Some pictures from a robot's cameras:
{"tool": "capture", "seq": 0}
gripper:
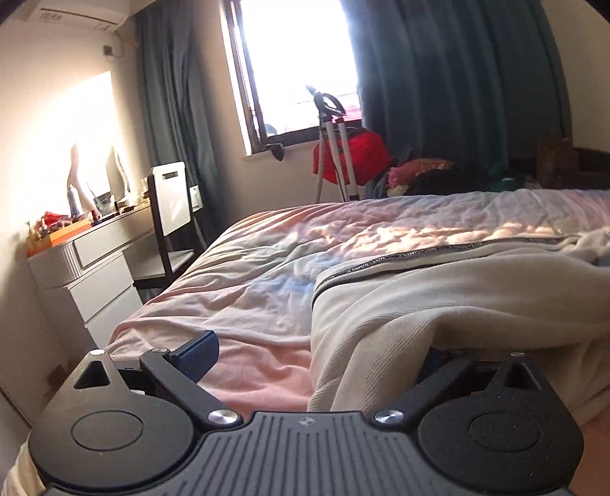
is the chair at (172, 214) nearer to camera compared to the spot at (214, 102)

yes

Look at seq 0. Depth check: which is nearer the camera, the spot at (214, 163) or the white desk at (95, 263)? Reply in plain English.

Closer: the white desk at (95, 263)

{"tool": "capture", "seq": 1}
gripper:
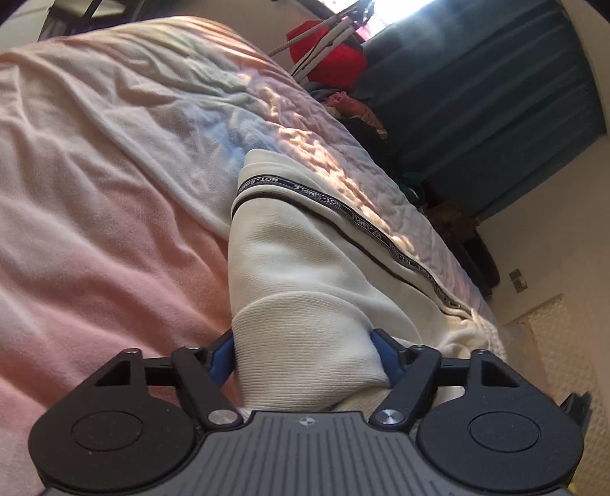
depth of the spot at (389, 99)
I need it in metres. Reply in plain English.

Approximately 1.39 m.

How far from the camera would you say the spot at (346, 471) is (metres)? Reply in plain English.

Estimated at 0.04 m.

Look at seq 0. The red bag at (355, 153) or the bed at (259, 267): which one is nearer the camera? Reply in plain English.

The bed is in front.

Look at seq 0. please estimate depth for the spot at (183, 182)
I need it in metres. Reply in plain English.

Looks like 1.44 m.

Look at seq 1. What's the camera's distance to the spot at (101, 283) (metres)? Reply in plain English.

Depth: 0.12 m.

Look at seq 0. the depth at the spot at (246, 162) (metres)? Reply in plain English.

Estimated at 1.84 m.

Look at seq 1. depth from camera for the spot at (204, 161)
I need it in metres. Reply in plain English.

Its depth is about 0.24 m.

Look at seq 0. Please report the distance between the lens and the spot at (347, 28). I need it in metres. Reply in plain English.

The depth is 1.28 m.

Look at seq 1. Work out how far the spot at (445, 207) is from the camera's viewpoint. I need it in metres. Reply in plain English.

It's roughly 1.76 m from the lens.

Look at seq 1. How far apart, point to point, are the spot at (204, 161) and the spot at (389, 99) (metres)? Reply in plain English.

roughly 1.56 m

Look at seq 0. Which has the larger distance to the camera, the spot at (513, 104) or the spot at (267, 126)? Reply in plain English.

The spot at (267, 126) is the more distant one.

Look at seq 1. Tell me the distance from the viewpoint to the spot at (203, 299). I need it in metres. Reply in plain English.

0.17 m from the camera.

